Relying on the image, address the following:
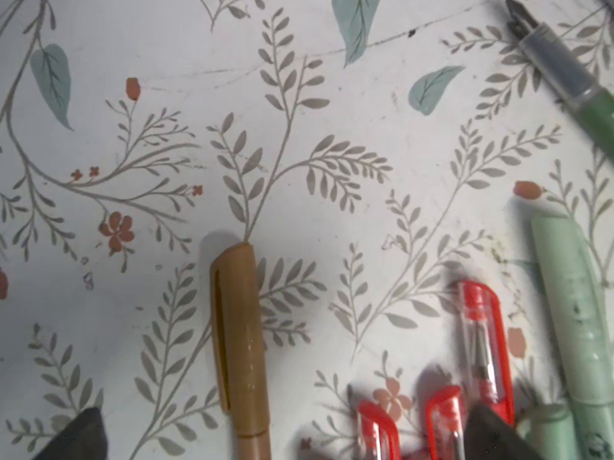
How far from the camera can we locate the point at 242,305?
0.454 ft

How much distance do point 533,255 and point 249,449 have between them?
0.115 meters

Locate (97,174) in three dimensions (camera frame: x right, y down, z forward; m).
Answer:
(-0.078, -0.020, 0.149)

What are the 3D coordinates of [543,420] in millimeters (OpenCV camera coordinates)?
(75, 56, 143)

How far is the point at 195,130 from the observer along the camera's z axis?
15.0 centimetres

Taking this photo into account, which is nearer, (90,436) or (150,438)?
(90,436)

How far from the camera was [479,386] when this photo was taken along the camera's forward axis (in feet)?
0.477

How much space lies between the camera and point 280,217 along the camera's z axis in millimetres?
151

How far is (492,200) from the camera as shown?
0.152 meters

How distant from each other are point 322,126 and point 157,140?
61 mm

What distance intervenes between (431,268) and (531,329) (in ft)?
0.127

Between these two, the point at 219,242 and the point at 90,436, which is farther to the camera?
the point at 219,242

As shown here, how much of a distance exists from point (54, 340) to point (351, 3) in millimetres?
160

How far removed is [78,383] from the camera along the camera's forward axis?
0.149m

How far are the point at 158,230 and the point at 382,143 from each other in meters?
0.087

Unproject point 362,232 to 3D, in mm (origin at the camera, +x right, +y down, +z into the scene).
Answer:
(19, 0, 152)

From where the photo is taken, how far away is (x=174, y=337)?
15.0cm

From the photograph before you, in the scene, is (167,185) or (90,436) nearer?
(90,436)

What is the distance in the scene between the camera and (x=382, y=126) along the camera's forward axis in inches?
5.98

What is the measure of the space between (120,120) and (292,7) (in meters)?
0.076

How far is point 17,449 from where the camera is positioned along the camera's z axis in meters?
0.149
